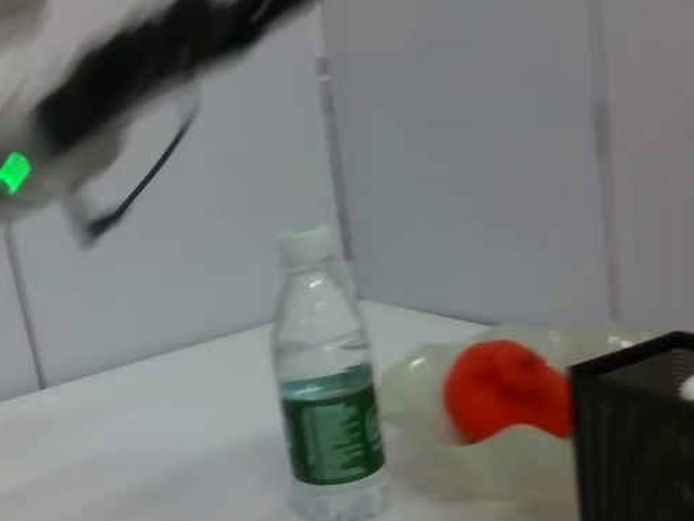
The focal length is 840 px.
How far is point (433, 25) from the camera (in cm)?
83.9
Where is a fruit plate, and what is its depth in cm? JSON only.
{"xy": [525, 463], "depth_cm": 46.9}
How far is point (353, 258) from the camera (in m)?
1.06
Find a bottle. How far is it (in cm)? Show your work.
Pixel: (324, 375)
Endpoints: (279, 383), (372, 370)
Apparent size = √((372 - 279)² + (383 - 370)²) = 94 px
Actual size ≈ 5.6 cm
Distance from the camera = focal length × actual size / apparent size = 840 × 5.6 / 94 = 50.0 cm
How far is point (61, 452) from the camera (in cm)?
72.0
